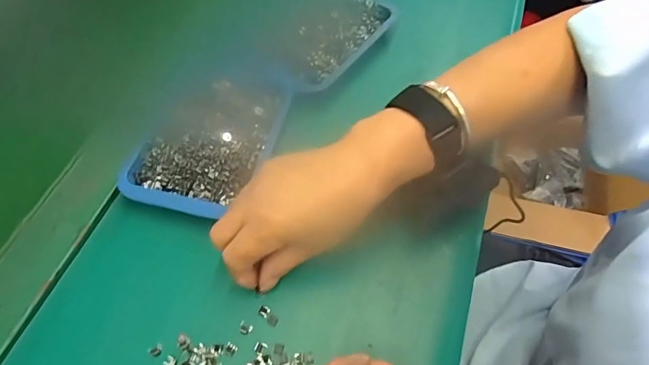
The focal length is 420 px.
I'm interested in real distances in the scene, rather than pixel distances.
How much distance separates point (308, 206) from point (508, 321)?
0.947 feet

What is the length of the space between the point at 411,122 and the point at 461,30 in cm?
93.6

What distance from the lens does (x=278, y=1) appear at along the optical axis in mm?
1157

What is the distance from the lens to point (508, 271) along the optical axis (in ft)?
1.605

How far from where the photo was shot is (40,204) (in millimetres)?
362

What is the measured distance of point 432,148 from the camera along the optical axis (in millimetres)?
287

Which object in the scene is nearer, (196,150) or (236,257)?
(236,257)

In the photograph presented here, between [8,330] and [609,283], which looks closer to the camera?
[609,283]

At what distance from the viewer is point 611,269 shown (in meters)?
0.261

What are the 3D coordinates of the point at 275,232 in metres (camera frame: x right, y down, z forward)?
(-0.031, 0.031, 0.266)

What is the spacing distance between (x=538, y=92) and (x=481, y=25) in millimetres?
885

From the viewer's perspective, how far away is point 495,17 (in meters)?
1.051

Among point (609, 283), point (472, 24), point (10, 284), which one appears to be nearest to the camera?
point (609, 283)

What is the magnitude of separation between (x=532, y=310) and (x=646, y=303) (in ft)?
0.708

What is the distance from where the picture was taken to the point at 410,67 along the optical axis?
3.937 ft

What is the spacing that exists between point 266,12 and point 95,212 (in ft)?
3.267

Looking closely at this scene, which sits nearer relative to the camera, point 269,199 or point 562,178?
point 269,199

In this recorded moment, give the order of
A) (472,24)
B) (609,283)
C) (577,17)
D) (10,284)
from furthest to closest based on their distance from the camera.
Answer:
(472,24) → (10,284) → (577,17) → (609,283)

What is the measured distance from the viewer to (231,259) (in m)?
0.279

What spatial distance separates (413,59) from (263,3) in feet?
1.464

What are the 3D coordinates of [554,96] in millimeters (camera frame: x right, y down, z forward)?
(163, -61, 299)

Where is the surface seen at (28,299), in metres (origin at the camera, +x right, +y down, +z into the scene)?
(-0.222, 0.088, 0.318)

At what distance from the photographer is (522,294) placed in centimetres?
44.2
